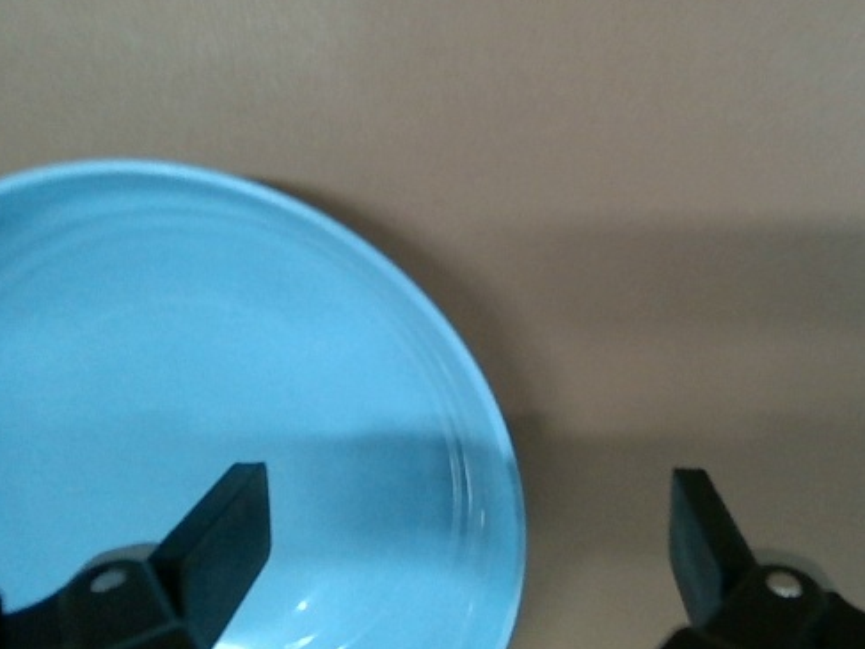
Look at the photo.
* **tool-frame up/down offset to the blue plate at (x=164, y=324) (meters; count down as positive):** -0.030
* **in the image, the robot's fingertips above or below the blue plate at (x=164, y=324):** below
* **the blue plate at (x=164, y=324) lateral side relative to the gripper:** left
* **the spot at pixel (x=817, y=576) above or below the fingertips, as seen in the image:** below
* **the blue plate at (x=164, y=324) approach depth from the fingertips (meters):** 0.038
